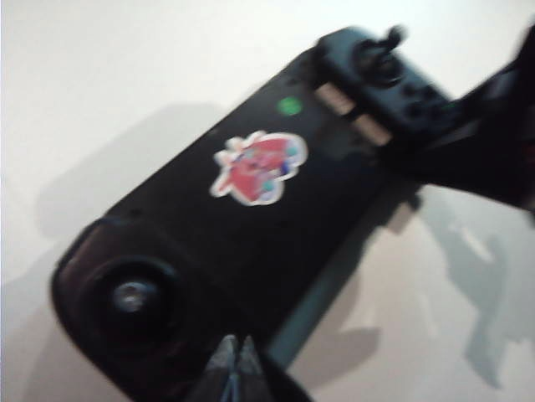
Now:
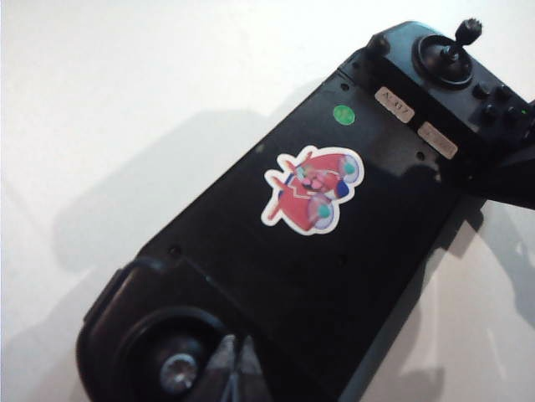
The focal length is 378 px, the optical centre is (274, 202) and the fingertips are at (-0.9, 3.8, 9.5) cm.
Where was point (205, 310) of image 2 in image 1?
[160, 259]
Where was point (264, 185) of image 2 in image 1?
[216, 163]
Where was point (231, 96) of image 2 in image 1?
[193, 91]
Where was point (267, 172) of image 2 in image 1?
[219, 152]
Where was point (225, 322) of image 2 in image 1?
[177, 269]
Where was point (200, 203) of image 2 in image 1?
[158, 176]
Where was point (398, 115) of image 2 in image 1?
[339, 107]
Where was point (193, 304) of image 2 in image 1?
[150, 254]
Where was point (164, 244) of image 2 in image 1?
[126, 208]
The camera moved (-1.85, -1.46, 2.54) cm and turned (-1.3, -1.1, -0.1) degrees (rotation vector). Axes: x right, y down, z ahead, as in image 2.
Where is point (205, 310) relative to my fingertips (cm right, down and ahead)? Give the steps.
In image 1: (160, 259)
Lens distortion: small
Without the rotation = (160, 259) rotated by (1.3, 1.1, 0.1) degrees = (168, 250)
Disparity in y = 250 - 310 = -60 px
Pixels from centre = 250 - 202 = 48 px
Depth = (focal length * move down - pixels from centre * move ahead) / disparity = (378 * (-1.46) - 48 * 2.54) / (-60) = (-551.88 - 121.92) / (-60) = -673.8 / (-60) = 11.2 cm
Right of the camera = (x - centre x) * depth / focal length = (205 - 274) * 11.2 / 378 = -2.0 cm
Down from the camera = (y - centre y) * depth / focal length = (310 - 202) * 11.2 / 378 = 3.2 cm
From the fingertips = (right, down, depth) - fingertips = (-2.0, 3.2, 11.2) - (-0.9, 3.8, 9.5) = (-1.1, -0.6, 1.7) cm
Between the fingers? no
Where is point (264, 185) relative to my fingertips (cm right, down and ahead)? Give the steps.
In image 1: (216, 163)
Lens distortion: small
Without the rotation = (216, 163) rotated by (1.3, 1.1, 0.1) degrees = (223, 154)
Disparity in x = 223 - 264 = -41 px
Pixels from centre = 223 - 274 = -51 px
Depth = (focal length * move right - pixels from centre * move ahead) / disparity = (378 * (-1.85) - (-51) * 2.54) / (-41) = (-699.3 - (-129.54)) / (-41) = -569.76 / (-41) = 13.9 cm
Right of the camera = (x - centre x) * depth / focal length = (264 - 274) * 13.9 / 378 = -0.4 cm
Down from the camera = (y - centre y) * depth / focal length = (185 - 202) * 13.9 / 378 = -0.6 cm
From the fingertips = (right, down, depth) - fingertips = (-0.4, -0.6, 13.9) - (-0.9, 3.8, 9.5) = (0.5, -4.4, 4.4) cm
Between the fingers? no
